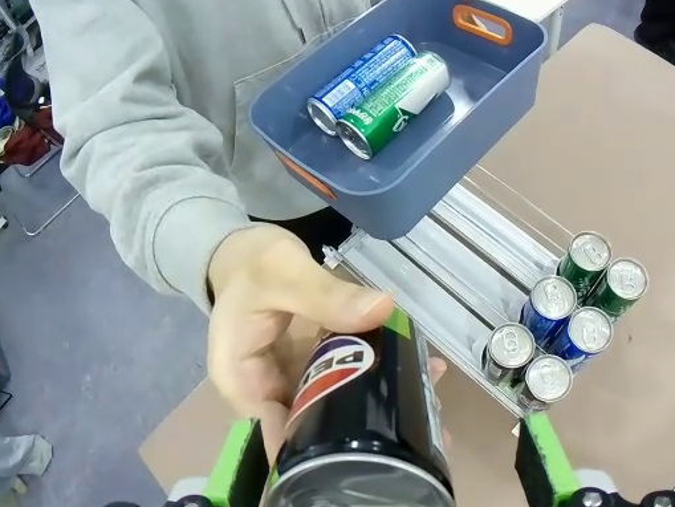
Would it be wrong to call the blue bin at (x=386, y=193) the smaller one compared with the green can at (x=369, y=126)?
Options: no | yes
yes

If a fog effect that thickens with distance were added to this image, which of the blue can at (x=360, y=80) or the dark can at (x=360, y=505) would stay more clearly visible?
Options: the blue can | the dark can
the dark can

Would the blue bin at (x=386, y=193) take up more room on the table than the green can at (x=369, y=126)?
Options: no | yes
yes

